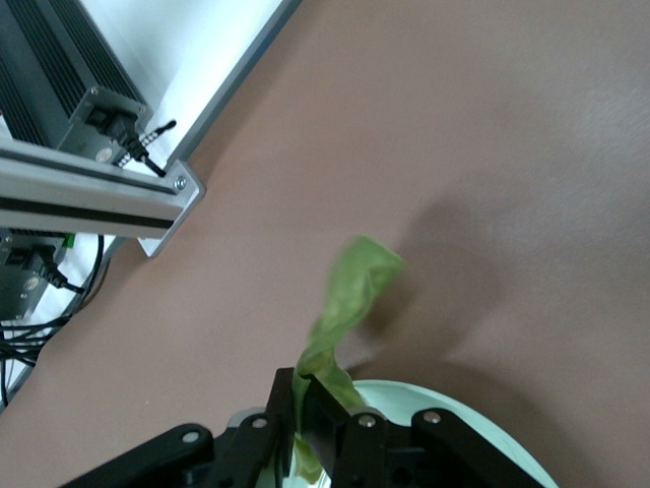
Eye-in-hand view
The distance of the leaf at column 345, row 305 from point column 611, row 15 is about 0.20 meters.
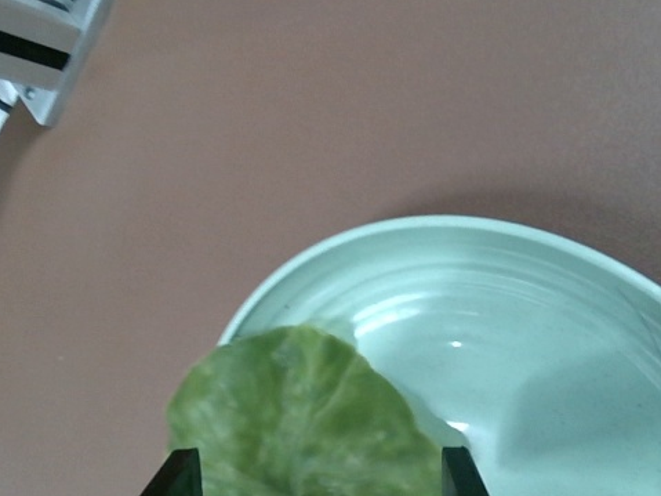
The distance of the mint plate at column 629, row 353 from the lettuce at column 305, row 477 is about 0.11 meters.
